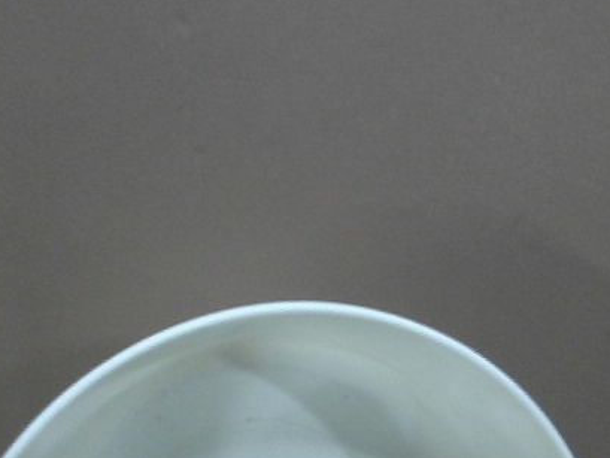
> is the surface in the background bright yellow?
no, it's a dull grey-brown.
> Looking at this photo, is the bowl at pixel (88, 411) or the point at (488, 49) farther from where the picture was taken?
The point at (488, 49) is further away.
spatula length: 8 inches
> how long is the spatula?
the spatula is 8 inches long.
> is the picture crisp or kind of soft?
it's kind of soft and a bit grainy.
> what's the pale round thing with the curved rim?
it looks like a bowl or a similar round container.
